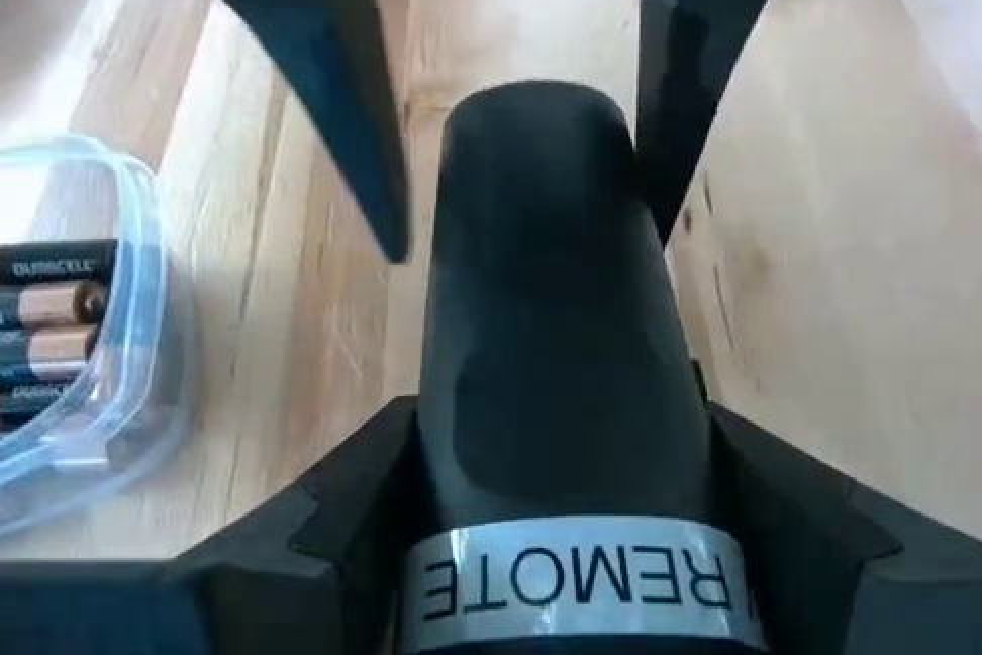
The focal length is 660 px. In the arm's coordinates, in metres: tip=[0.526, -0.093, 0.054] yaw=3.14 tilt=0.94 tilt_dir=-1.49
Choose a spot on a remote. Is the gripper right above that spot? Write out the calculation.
Remote: pixel (566, 370)
Going straight down, the gripper lands at: (549, 426)
Error right in the image ~ 0.003 m
Error up in the image ~ -0.003 m
Image right, in the arm's axes = (cos(yaw), sin(yaw)) = (cos(3.14), sin(3.14)) = (-1.000, 0.002)
Image up, in the arm's axes = (-sin(yaw), cos(yaw)) = (-0.002, -1.000)
Move = error right * image right + error up * image up = 0.003 * (-1.000, 0.002) + (-0.003) * (-0.002, -1.000) = (-0.003, 0.003) m
Target = tip + move = (0.526, -0.093) + (-0.003, 0.003) = (0.523, -0.090) m
Distance to move = sqrt((-0.003)**2 + 0.003**2) = 0.004 m
Lined up (within 0.02 m)? 0.004 < 0.02, so yes
